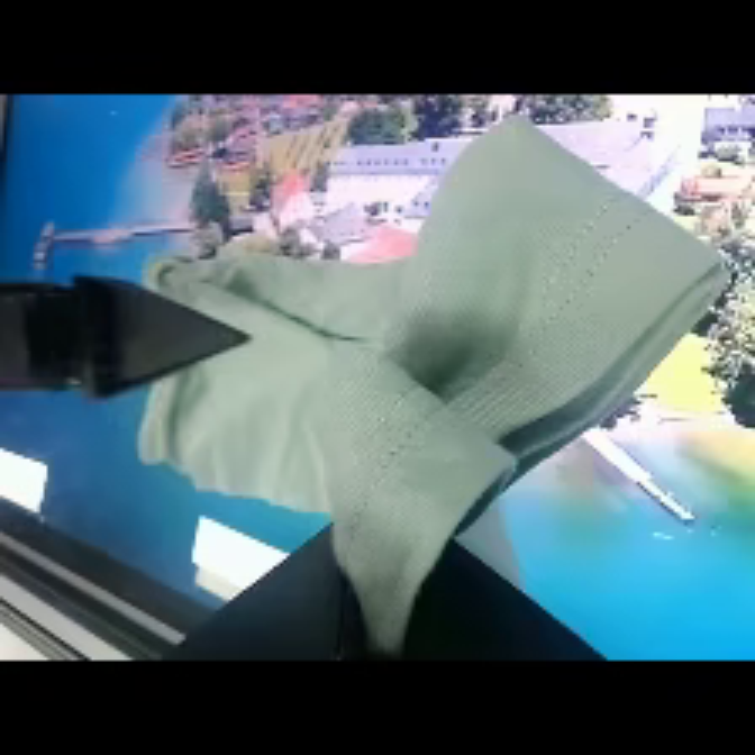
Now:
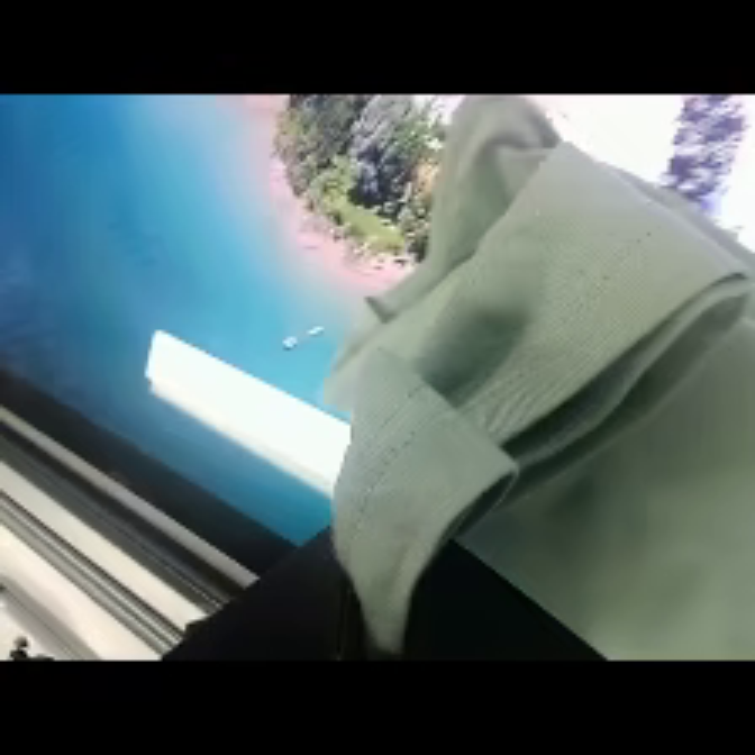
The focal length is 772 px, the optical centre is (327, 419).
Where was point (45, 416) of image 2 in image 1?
[57, 549]
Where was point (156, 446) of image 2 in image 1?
[140, 561]
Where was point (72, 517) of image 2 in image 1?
[76, 629]
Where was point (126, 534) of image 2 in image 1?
[117, 637]
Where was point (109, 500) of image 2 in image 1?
[105, 612]
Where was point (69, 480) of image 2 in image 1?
[74, 599]
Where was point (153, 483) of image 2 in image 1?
[138, 593]
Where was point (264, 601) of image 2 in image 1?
on the gripper
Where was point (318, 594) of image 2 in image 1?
on the gripper
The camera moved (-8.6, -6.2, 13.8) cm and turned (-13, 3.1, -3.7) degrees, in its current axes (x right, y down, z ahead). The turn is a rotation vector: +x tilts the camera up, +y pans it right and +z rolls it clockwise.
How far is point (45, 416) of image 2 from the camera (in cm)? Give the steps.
Match in image 1: (57, 549)
Lens distortion: small
Corrected for the turn = (57, 549) rotated by (13, -3.1, 3.7) degrees = (10, 354)
Shift in y = 354 − 416 = -62 px
Pixels from centre = 354 − 419 = -65 px
Depth = (focal length × move down − pixels from centre × move ahead) / shift = (772 × (-6.2) − (-65) × 13.8) / (-62) = (-4786.4 − (-897)) / (-62) = -3889.4 / (-62) = 62.7 cm
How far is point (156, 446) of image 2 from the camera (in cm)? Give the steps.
Match in image 1: (140, 561)
Lens distortion: small
Corrected for the turn = (140, 561) rotated by (13, -3.1, 3.7) degrees = (95, 371)
Shift in y = 371 − 446 = -75 px
Pixels from centre = 371 − 419 = -48 px
Depth = (focal length × move down − pixels from centre × move ahead) / shift = (772 × (-6.2) − (-48) × 13.8) / (-75) = (-4786.4 − (-662.4)) / (-75) = -4124 / (-75) = 55.0 cm
